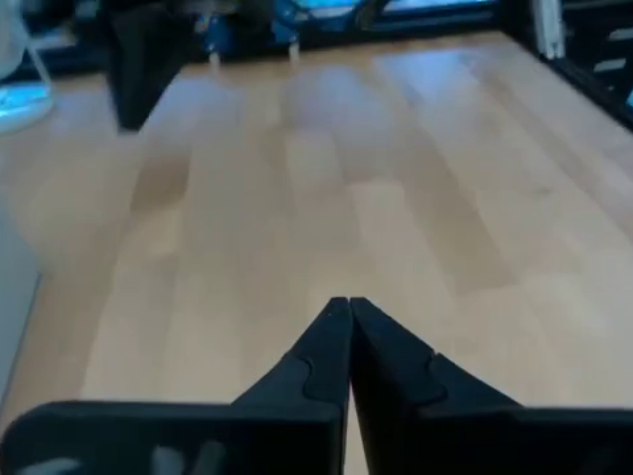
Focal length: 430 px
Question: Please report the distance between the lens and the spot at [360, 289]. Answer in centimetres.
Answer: 28.4 cm

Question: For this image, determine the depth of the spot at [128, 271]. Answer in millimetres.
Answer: 310 mm

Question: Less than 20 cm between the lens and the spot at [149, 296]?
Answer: no

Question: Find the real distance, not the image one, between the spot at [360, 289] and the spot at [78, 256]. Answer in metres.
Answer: 0.217 m

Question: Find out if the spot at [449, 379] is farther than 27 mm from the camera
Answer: yes

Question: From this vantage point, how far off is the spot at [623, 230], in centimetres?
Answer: 30.6 cm

